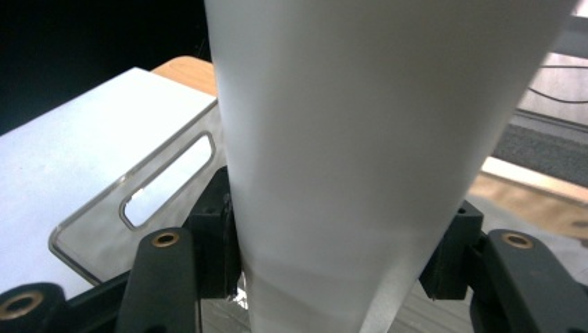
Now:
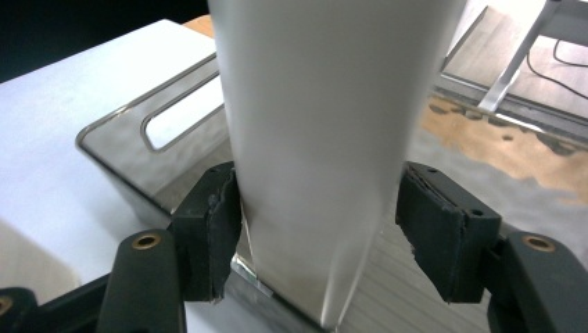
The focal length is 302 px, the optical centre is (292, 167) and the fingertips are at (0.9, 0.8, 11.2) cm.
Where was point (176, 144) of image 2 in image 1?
[159, 216]
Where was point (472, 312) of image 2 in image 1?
out of view
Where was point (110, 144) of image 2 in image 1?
[86, 237]
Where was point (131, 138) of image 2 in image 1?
[108, 223]
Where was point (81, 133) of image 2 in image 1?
[53, 234]
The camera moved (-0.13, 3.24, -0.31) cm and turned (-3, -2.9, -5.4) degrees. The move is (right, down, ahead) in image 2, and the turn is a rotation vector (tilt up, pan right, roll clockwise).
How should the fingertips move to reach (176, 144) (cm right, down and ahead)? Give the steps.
In image 1: (159, 216)
Lens distortion: small
Without the rotation = (159, 216) rotated by (3, 2.9, 5.4) degrees = (174, 187)
Disparity in y = 187 - 144 = 43 px
Pixels from centre = 187 - 167 = 20 px
Depth = (focal length · move down - pixels from centre · move ahead) / disparity = (302 · 3.24 - 20 · (-0.31)) / 43 = (978.48 - (-6.2)) / 43 = 984.68 / 43 = 22.9 cm
Right of the camera = (x - centre x) · depth / focal length = (176 - 292) · 22.9 / 302 = -8.8 cm
Down from the camera = (y - centre y) · depth / focal length = (144 - 167) · 22.9 / 302 = -1.7 cm
From the fingertips = (right, down, depth) - fingertips = (-8.8, -1.7, 22.9) - (0.9, 0.8, 11.2) = (-9.7, -2.5, 11.7) cm
Between the fingers? no
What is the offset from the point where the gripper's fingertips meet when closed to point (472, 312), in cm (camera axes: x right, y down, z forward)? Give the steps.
In image 1: out of view, so can't triangulate
Depth by eye ≈ 17.2 cm
Right of the camera = (x - centre x) · depth / focal length = (472 - 292) · 17.2 / 302 = 10.3 cm
Down from the camera = (y - centre y) · depth / focal length = (312 - 167) · 17.2 / 302 = 8.3 cm
From the fingertips = (right, down, depth) - fingertips = (10.3, 8.3, 17.2) - (0.9, 0.8, 11.2) = (9.4, 7.5, 6.0) cm
Between the fingers? no
